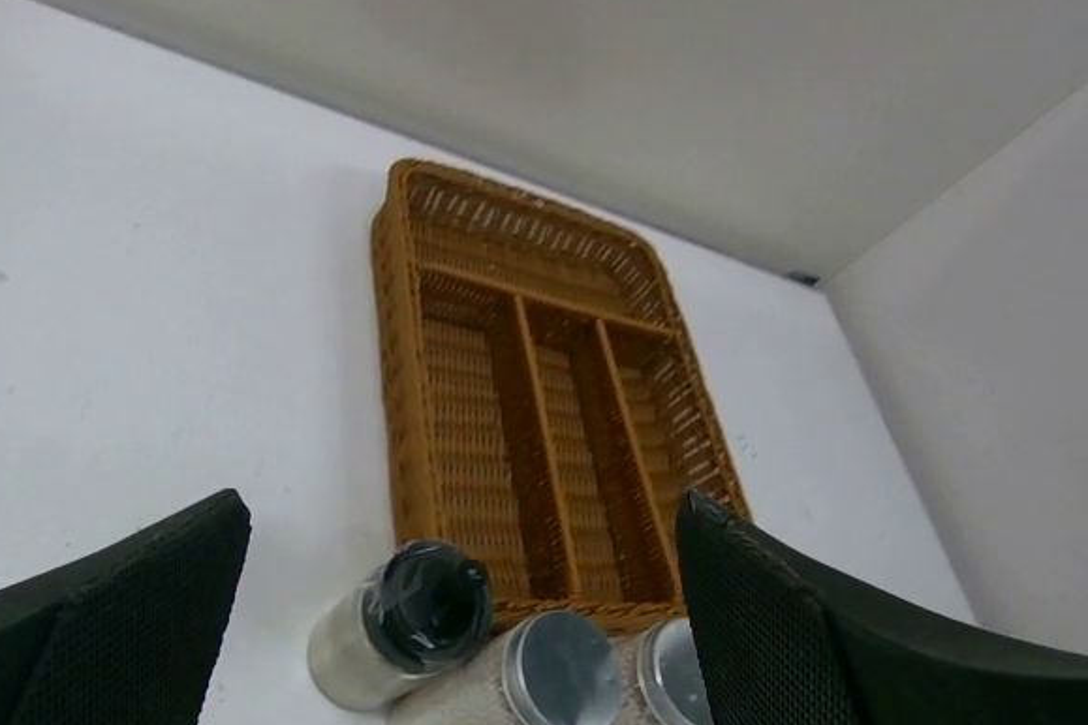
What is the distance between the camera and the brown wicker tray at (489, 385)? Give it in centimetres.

59.8

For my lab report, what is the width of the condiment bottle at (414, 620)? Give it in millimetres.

56

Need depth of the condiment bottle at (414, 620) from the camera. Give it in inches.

13.7

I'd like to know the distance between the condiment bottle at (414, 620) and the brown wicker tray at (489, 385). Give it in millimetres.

281

